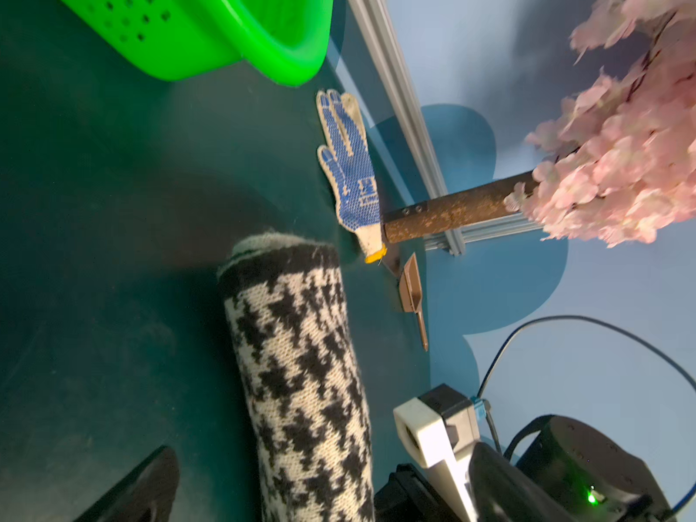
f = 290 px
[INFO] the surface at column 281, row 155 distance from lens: 28.2 centimeters
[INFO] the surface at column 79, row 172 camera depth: 13.3 centimeters
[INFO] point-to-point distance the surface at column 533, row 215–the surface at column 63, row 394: 48.2 centimeters
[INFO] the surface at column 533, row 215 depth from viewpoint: 40.9 centimeters
